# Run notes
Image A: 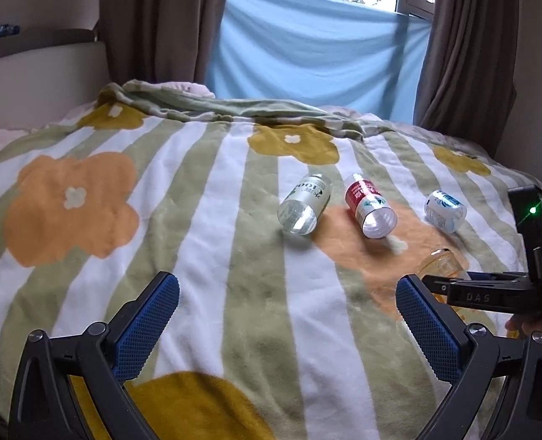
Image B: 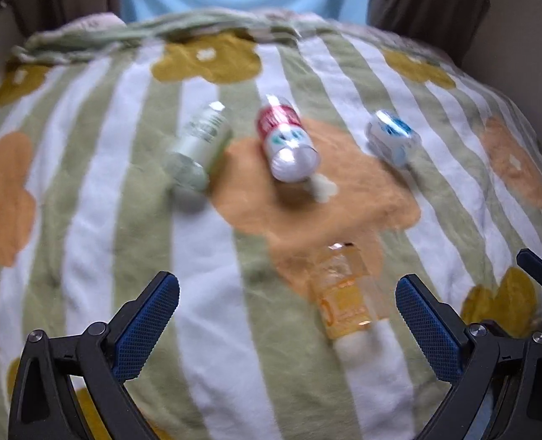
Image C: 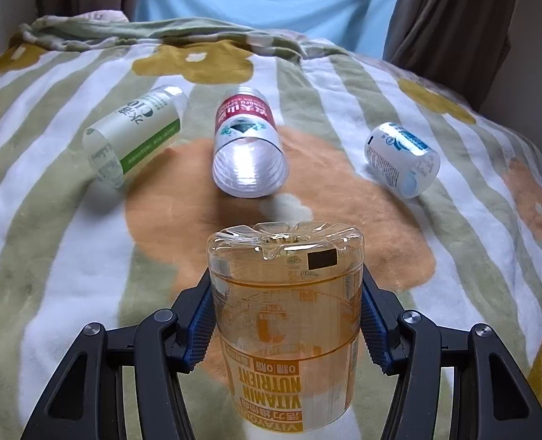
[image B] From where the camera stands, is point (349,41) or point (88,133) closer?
Point (88,133).
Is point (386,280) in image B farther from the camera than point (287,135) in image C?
No.
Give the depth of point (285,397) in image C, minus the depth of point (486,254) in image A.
-28.2cm.
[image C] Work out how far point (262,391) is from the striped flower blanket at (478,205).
36.4cm.
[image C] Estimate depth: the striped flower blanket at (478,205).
27.9cm.
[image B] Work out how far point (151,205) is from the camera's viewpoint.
28.5cm.
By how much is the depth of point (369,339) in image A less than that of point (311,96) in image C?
14.5cm.
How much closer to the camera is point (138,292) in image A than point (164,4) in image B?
44.7cm.
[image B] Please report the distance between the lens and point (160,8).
71.8cm.
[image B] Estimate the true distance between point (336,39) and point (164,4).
75.0cm.
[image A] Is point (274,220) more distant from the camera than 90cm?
No.
